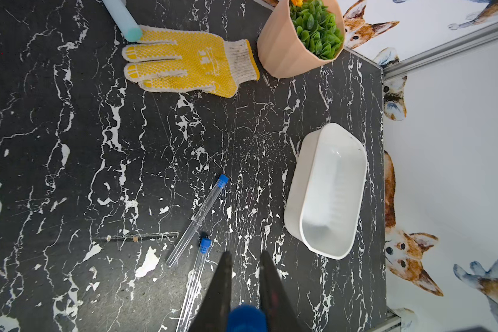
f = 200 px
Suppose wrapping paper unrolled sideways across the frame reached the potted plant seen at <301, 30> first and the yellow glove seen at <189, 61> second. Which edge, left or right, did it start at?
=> Right.
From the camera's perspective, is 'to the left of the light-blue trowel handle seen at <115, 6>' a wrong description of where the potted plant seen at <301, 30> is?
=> Yes.
